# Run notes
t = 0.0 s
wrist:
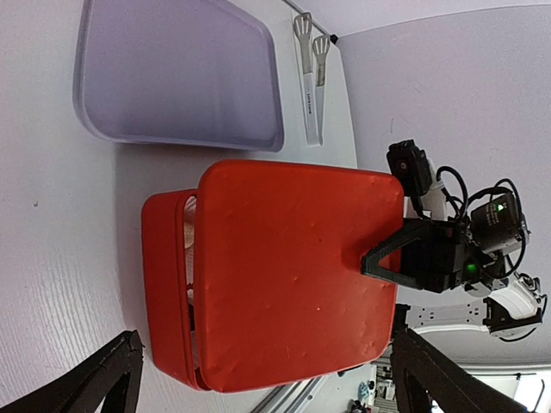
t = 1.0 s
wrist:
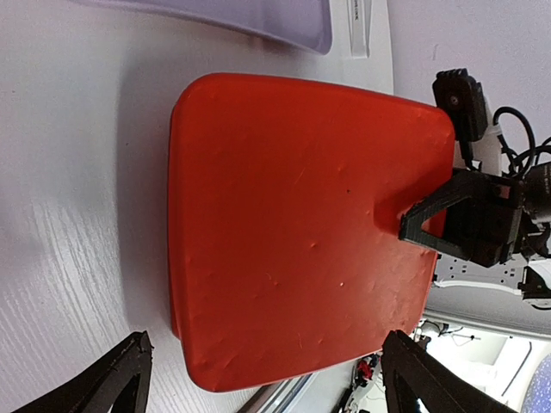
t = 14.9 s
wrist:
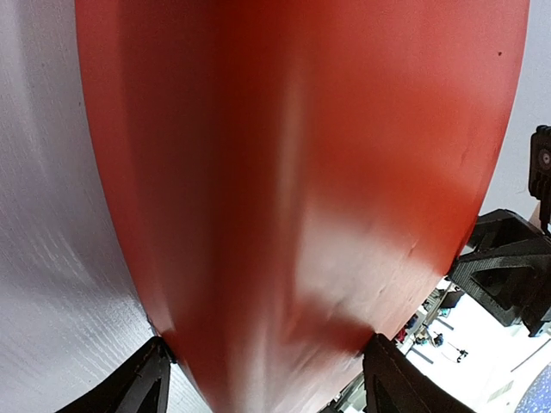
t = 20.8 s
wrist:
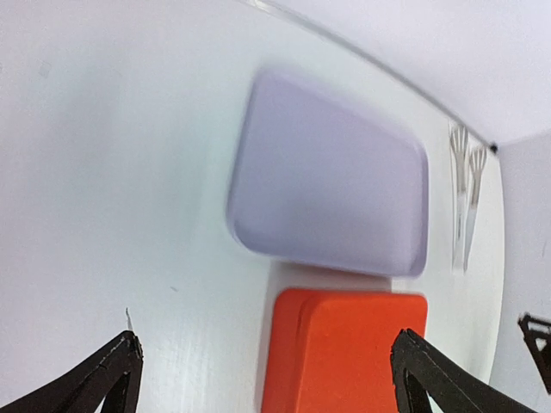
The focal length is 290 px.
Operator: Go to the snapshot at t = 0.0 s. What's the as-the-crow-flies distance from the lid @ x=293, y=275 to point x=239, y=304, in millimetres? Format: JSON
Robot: {"estimate_mm": 46}
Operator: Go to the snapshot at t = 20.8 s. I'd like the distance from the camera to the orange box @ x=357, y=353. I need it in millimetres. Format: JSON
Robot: {"estimate_mm": 253}
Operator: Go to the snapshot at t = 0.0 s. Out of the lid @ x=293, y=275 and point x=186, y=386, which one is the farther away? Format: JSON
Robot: {"estimate": "point x=186, y=386"}
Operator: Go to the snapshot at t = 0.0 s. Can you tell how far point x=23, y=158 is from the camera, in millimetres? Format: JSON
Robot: {"estimate_mm": 162}
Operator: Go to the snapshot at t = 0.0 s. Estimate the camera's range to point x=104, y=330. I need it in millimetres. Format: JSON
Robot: {"estimate_mm": 207}
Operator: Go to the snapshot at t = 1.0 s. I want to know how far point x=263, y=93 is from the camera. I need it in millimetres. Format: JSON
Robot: {"estimate_mm": 133}
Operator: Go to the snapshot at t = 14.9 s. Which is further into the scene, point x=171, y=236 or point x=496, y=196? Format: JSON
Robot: {"estimate": "point x=496, y=196"}
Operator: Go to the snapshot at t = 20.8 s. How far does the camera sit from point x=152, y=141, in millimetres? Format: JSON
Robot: {"estimate_mm": 261}
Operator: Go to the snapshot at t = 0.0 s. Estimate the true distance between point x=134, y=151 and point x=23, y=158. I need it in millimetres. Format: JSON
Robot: {"estimate_mm": 104}
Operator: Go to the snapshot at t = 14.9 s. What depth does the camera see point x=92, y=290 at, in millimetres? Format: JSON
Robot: {"estimate_mm": 78}
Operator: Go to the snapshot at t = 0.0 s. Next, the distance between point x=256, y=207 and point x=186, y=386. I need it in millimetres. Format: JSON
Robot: {"estimate_mm": 224}
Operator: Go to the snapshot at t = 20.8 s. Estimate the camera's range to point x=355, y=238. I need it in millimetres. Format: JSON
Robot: {"estimate_mm": 348}
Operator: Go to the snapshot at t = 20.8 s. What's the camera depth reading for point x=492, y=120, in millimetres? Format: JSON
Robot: {"estimate_mm": 557}
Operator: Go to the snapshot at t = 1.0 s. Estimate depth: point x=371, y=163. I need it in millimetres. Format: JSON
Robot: {"estimate_mm": 159}
